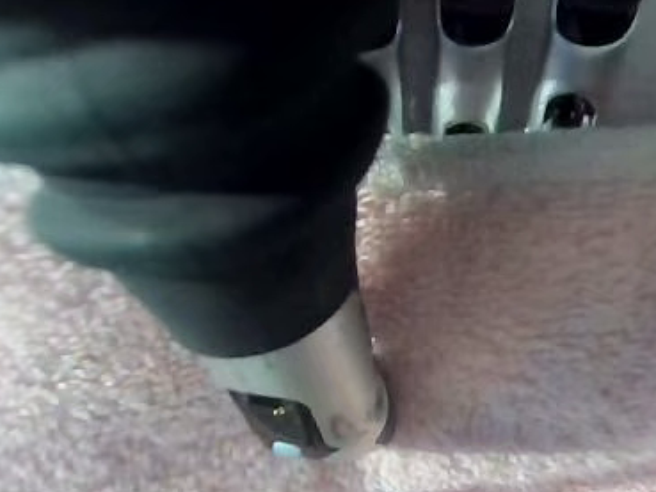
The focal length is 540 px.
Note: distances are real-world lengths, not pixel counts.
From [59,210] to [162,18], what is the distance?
0.088ft

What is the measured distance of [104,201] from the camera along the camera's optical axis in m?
0.060

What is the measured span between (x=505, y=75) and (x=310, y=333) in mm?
79

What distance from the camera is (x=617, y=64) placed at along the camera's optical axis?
117 mm

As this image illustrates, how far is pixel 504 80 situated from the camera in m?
0.120

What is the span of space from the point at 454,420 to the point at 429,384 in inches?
0.41

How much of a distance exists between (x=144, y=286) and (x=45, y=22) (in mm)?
32

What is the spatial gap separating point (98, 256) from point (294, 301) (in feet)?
0.081

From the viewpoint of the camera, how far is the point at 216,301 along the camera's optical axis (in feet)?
0.231

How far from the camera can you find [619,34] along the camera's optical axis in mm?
113

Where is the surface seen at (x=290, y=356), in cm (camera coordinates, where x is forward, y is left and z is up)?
(7.6, 0.5, -1.6)

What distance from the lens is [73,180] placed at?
58 mm

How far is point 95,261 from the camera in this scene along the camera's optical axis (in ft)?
0.210

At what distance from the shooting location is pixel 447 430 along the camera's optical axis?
0.112 meters

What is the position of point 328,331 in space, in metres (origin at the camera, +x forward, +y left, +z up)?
(0.077, 0.000, -0.012)

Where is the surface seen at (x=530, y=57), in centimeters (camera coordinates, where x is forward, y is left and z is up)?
(11.8, -4.5, 4.2)

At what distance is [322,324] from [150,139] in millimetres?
35

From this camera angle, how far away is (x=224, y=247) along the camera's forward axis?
0.205 ft
